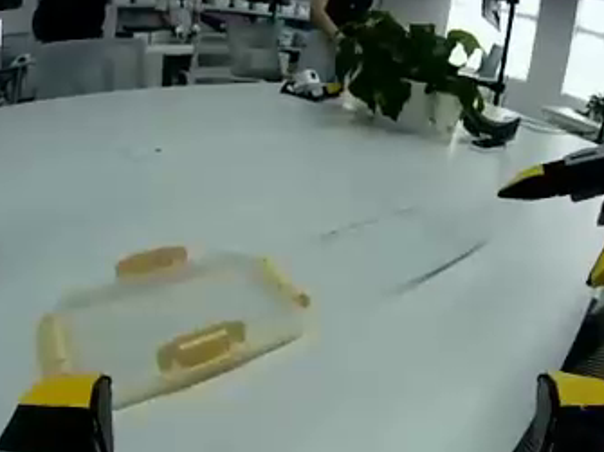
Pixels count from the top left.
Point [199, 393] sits 0.214 metres from the camera.
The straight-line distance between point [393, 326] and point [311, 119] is 0.669 metres.
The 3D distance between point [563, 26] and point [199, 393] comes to 6.260 metres.
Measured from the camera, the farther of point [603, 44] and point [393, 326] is point [603, 44].
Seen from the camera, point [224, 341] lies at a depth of 0.225 metres.
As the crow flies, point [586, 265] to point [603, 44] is 5.788 metres.
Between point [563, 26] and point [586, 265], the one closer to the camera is point [586, 265].
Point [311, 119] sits 0.867 metres from the camera.
